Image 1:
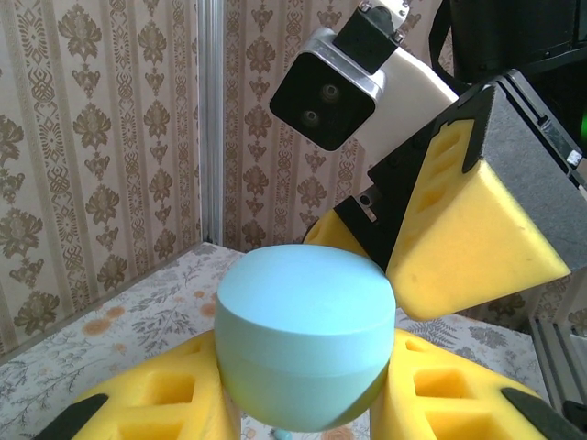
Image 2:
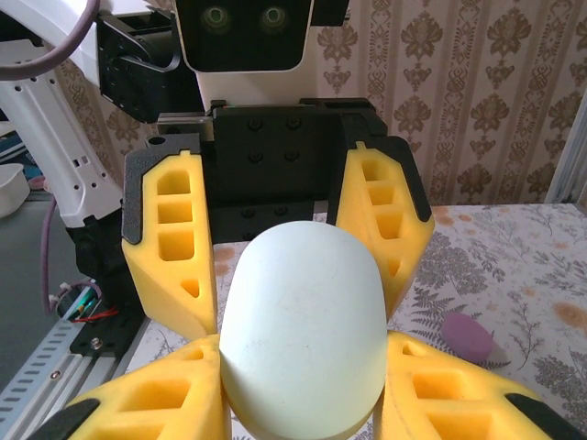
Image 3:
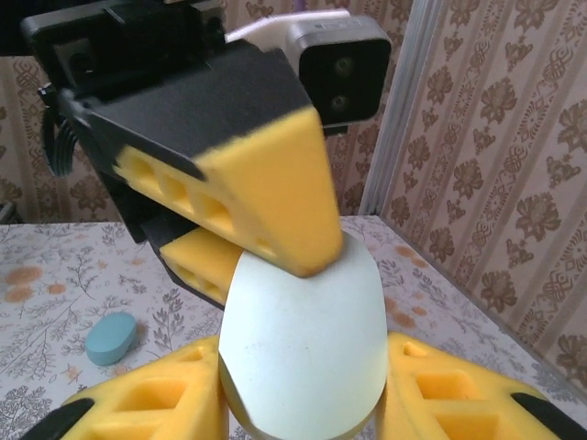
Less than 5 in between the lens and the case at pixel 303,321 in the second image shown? Yes.
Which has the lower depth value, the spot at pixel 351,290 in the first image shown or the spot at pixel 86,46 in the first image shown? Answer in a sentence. Between the spot at pixel 351,290 in the first image shown and the spot at pixel 86,46 in the first image shown, the lens is nearest to the spot at pixel 351,290 in the first image shown.
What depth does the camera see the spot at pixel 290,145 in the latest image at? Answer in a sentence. The camera depth at the spot at pixel 290,145 in the latest image is 3.2 in.
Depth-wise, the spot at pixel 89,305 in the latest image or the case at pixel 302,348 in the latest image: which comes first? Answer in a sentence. Weighing the spot at pixel 89,305 in the latest image against the case at pixel 302,348 in the latest image for camera distance, the nearer is the case at pixel 302,348 in the latest image.
